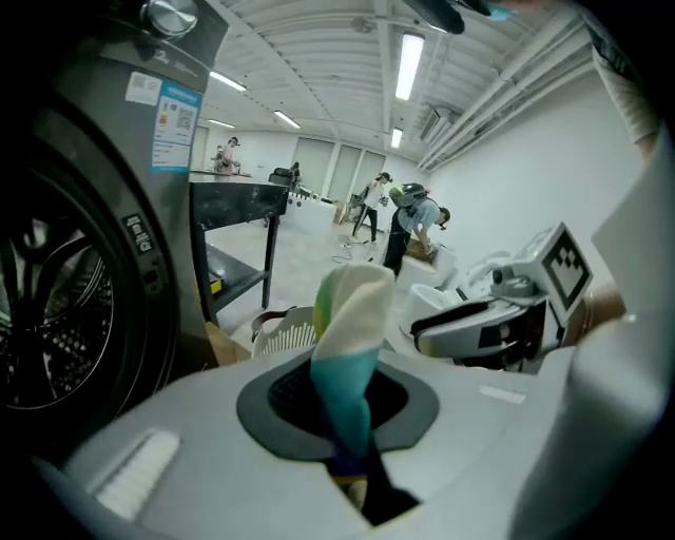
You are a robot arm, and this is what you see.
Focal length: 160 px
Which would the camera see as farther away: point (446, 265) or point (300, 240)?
Point (300, 240)
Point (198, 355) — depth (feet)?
Approx. 0.9 ft
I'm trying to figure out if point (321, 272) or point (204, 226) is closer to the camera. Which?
Point (204, 226)
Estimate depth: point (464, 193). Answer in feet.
Approx. 6.5 ft
